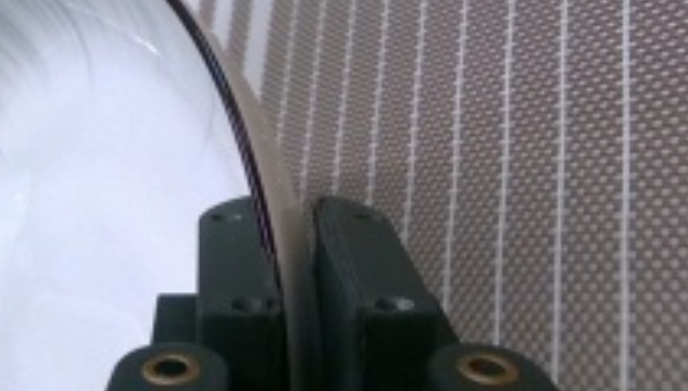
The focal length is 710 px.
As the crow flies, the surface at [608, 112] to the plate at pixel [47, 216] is 13.0 cm.
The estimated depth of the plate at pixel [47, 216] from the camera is 17.0 cm.
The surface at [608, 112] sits 15.3 cm from the camera.
